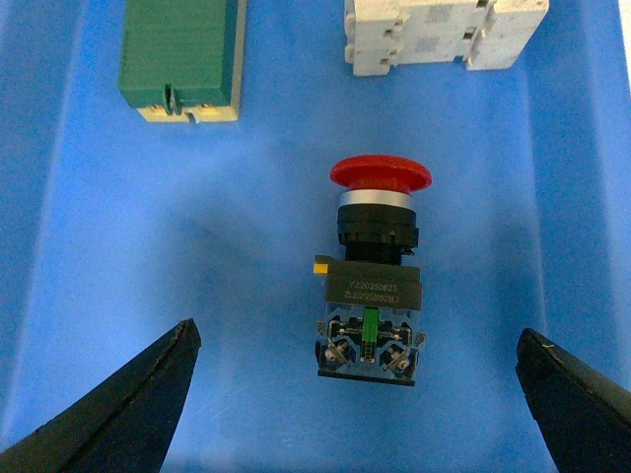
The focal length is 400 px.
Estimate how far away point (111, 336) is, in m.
0.16
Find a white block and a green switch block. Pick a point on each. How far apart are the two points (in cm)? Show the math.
White block: pixel (444, 34), depth ≈ 16.0 cm
Green switch block: pixel (182, 59), depth ≈ 15.6 cm
Difference across the image ≈ 10.6 cm
Depth difference = 16.0 - 15.6 = 0.4 cm
Distance = √(difference across the image² + depth difference²) = √(10.6² + 0.4²) = 10.6 cm
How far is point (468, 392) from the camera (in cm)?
15.2
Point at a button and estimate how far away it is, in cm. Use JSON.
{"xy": [375, 266], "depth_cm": 13.1}
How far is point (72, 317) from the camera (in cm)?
16.7
